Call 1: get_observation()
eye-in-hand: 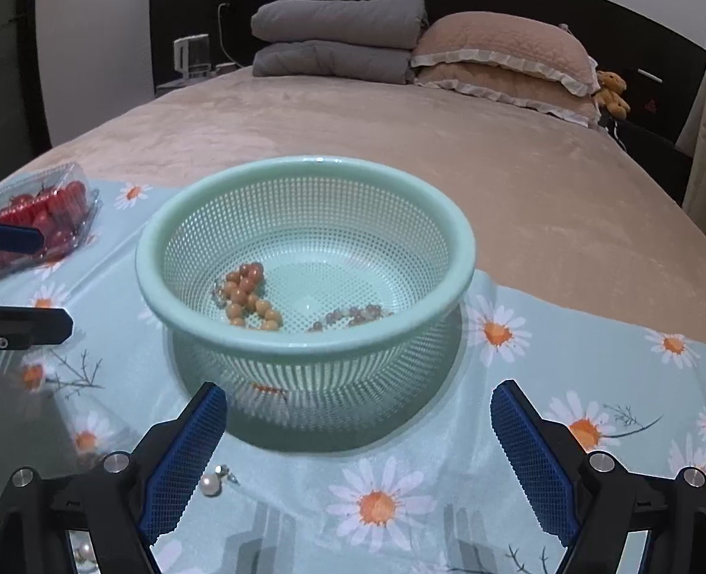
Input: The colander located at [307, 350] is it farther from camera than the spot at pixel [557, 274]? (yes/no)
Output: no
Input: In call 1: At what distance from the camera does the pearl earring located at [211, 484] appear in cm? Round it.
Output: The depth is 17 cm.
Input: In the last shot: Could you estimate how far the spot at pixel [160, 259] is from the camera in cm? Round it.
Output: Around 20 cm.
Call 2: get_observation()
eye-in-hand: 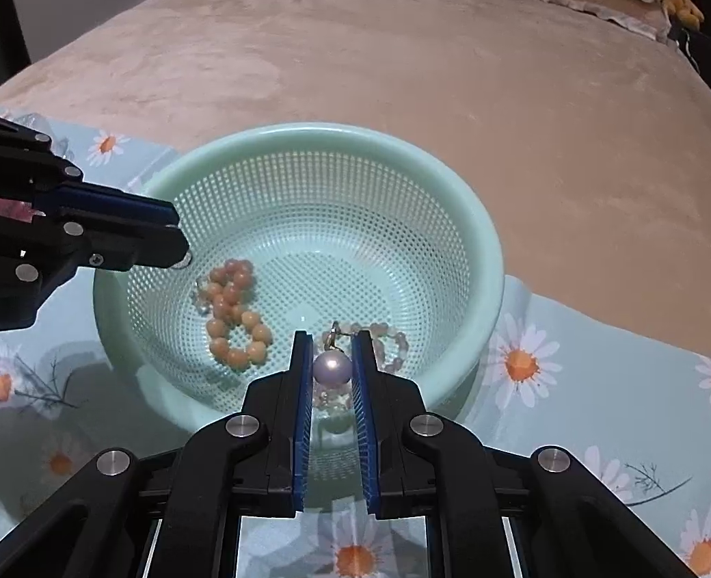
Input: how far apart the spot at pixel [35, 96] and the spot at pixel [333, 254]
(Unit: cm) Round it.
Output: About 61 cm apart.
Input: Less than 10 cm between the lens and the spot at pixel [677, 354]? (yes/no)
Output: no
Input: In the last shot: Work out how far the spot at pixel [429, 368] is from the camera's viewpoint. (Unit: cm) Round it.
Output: Roughly 17 cm.
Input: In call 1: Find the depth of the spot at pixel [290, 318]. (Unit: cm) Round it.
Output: It's 26 cm away.
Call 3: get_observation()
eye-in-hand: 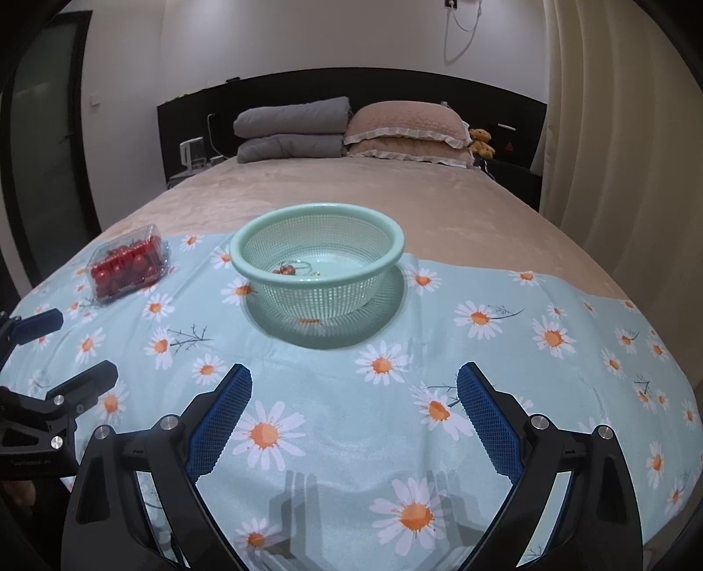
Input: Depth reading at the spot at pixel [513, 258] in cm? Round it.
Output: 42 cm or so.
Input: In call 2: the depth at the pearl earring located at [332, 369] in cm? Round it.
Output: Somewhere near 12 cm.
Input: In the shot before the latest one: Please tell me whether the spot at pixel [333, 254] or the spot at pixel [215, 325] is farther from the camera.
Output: The spot at pixel [333, 254], I'd say.
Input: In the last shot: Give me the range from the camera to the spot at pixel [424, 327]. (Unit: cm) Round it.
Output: Maybe 29 cm.
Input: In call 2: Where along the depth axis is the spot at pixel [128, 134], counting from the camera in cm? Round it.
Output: I'd estimate 38 cm.
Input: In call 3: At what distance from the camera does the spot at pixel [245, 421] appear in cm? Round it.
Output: 20 cm or so.
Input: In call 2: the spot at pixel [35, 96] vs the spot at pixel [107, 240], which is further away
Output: The spot at pixel [35, 96] lies farther out.
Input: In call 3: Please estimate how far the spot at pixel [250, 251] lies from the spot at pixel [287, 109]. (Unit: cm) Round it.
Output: About 125 cm, straight-line.
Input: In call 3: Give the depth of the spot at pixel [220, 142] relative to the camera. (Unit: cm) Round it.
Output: The camera is 161 cm from the spot at pixel [220, 142].
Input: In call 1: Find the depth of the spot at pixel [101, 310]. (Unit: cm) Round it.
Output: 25 cm.
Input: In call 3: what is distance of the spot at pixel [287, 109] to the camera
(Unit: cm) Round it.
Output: Looks like 116 cm.
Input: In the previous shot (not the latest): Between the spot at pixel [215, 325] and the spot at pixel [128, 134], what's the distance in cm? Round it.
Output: 28 cm or so.
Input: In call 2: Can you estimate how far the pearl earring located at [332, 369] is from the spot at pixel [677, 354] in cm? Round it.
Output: Straight line: 27 cm.
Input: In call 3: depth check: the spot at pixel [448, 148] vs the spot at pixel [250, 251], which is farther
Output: Looks like the spot at pixel [448, 148].
